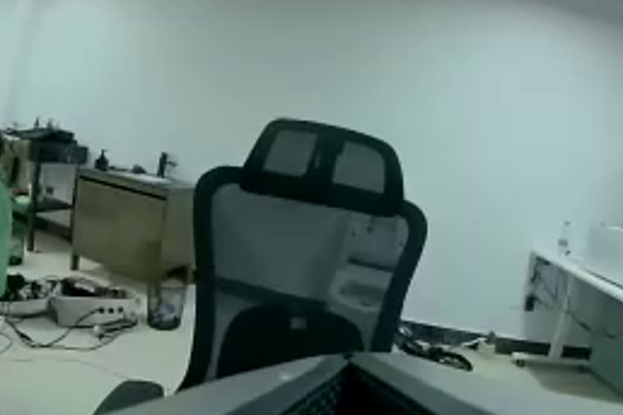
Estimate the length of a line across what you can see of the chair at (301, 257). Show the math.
Real size ~ 46.1 cm
Opposite edges: (194, 250), (413, 266)
Apparent size = sqrt((413 - 194)**2 + (266 - 250)**2) = 220 px
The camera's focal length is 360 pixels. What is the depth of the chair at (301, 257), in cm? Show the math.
Depth = focal length * real size / apparent size = 360 * 46.1 / 220 = 75.4 cm
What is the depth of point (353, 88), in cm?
225.7
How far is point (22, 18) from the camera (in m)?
2.431
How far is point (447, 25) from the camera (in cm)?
218.1
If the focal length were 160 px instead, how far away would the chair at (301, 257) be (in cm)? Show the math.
Depth = focal length * real size / apparent size = 160 * 46.1 / 220 = 33.5 cm
